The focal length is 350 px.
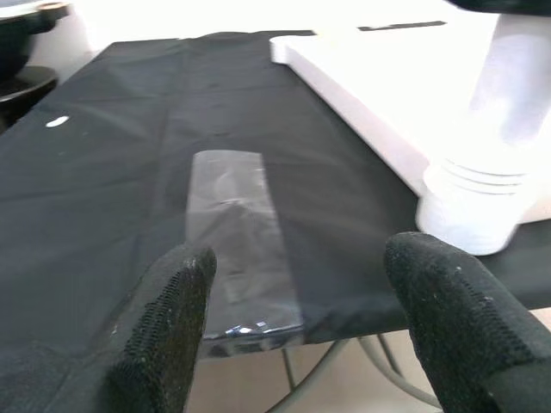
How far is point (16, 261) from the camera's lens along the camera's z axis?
0.725 ft

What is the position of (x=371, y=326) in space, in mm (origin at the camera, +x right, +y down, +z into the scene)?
(53, 67, 192)

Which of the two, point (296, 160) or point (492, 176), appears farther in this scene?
point (296, 160)

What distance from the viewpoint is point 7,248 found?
231 millimetres

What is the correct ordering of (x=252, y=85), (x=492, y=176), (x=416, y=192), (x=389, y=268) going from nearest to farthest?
(x=389, y=268) < (x=492, y=176) < (x=416, y=192) < (x=252, y=85)

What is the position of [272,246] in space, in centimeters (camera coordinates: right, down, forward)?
(-0.2, 2.7, 22.9)

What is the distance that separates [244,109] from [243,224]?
0.213 m

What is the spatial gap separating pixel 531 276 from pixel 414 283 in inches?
6.27

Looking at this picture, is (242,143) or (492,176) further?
(242,143)

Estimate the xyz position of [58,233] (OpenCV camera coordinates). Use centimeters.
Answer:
(-15.2, 1.9, 24.3)

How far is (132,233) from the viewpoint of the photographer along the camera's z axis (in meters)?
0.241

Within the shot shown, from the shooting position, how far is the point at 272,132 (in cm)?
36.4

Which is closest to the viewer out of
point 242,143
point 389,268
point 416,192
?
point 389,268

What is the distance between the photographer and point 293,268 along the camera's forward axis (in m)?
0.214

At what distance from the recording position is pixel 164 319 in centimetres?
6.7

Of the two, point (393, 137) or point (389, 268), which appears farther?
point (393, 137)

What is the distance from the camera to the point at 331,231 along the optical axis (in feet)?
0.780

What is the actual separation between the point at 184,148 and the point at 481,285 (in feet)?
1.017

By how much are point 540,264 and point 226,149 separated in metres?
0.260

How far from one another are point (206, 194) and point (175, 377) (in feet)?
0.708

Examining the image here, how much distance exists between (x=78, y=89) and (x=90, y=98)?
0.162 ft

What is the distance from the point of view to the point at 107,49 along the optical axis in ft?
2.253

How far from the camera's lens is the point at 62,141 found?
0.361 metres
